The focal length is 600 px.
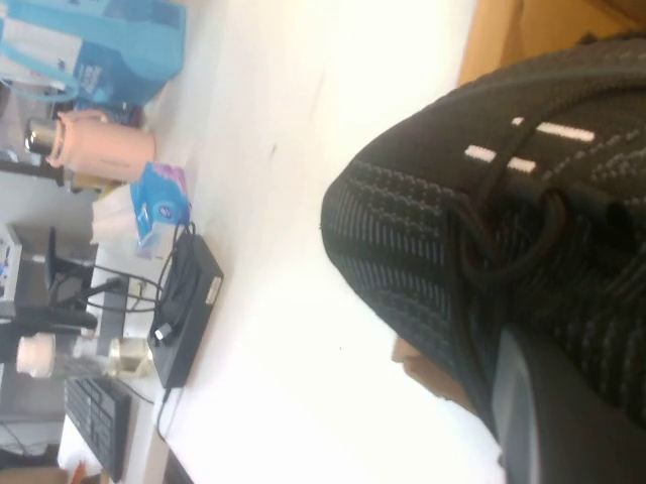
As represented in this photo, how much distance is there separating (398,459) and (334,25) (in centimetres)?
41.9

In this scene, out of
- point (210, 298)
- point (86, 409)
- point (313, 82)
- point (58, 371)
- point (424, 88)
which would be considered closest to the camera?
point (424, 88)

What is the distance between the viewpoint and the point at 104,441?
1.096 m

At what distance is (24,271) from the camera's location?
2563mm

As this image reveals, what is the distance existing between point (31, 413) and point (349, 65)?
268.2 centimetres

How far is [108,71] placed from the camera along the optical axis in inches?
40.30

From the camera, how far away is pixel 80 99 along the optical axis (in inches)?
43.17

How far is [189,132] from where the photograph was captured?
955 mm

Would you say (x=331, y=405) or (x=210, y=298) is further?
(x=210, y=298)

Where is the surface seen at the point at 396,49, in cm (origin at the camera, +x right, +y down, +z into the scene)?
(7.1, -17.2, 52.8)

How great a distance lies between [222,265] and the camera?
79.4 centimetres

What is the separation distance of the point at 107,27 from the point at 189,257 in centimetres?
42.8

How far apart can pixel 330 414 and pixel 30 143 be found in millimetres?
751

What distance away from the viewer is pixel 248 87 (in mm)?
781

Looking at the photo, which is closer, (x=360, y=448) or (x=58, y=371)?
(x=360, y=448)

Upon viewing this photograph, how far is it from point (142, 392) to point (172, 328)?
0.263 meters

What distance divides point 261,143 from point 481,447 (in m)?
0.447

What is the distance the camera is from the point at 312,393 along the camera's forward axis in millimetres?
585

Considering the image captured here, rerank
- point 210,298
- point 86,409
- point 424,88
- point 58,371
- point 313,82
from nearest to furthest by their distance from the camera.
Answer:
point 424,88 → point 313,82 → point 210,298 → point 58,371 → point 86,409

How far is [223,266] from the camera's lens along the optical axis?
31.11 inches

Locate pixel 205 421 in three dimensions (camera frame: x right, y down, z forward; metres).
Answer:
(-0.141, 0.225, 0.789)

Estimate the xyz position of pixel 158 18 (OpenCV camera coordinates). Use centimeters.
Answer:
(-25.6, -37.9, 100.7)

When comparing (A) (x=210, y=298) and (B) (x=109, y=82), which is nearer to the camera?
(A) (x=210, y=298)
